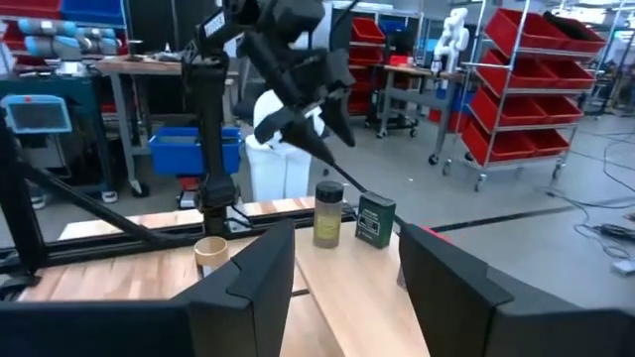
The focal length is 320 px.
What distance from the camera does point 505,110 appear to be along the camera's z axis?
2912 mm

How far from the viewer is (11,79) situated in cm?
191.7

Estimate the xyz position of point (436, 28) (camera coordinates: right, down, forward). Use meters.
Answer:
(1.788, -2.316, 4.869)

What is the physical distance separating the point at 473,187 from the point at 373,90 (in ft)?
7.426

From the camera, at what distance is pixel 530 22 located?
8.836 feet

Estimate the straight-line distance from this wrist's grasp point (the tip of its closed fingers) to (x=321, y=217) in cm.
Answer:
40.5

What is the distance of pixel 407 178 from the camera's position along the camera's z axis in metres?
3.230

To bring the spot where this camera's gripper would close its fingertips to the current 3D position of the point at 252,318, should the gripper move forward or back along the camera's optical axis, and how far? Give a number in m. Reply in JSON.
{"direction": "back", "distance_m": 0.050}

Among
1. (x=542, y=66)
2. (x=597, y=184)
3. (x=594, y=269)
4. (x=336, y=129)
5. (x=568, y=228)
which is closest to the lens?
(x=336, y=129)

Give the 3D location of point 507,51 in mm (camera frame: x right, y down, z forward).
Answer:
(1582, -1083, 2672)

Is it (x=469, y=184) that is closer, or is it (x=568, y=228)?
(x=568, y=228)

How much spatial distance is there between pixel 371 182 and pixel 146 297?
260.5 cm

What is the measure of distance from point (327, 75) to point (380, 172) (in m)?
3.019

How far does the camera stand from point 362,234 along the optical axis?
0.556 metres

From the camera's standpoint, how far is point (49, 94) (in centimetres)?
202.3

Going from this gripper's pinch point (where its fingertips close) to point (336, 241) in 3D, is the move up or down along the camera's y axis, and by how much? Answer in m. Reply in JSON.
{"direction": "down", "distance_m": 0.083}

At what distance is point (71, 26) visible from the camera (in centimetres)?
206.3

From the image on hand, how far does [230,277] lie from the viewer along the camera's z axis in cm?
6.7

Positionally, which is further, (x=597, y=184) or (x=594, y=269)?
(x=597, y=184)

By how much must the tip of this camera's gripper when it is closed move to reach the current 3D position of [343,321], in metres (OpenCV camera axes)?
(0.020, 0.155, 0.283)

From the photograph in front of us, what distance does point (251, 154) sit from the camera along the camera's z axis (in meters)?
2.055

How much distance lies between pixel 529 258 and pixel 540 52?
1.806 m

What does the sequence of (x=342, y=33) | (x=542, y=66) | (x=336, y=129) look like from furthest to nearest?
1. (x=342, y=33)
2. (x=542, y=66)
3. (x=336, y=129)

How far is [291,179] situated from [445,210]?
1.347m

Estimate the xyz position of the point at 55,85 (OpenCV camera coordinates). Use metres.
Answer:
(-1.665, -0.597, 2.012)

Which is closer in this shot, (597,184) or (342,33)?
(597,184)

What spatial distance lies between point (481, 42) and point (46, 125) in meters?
3.690
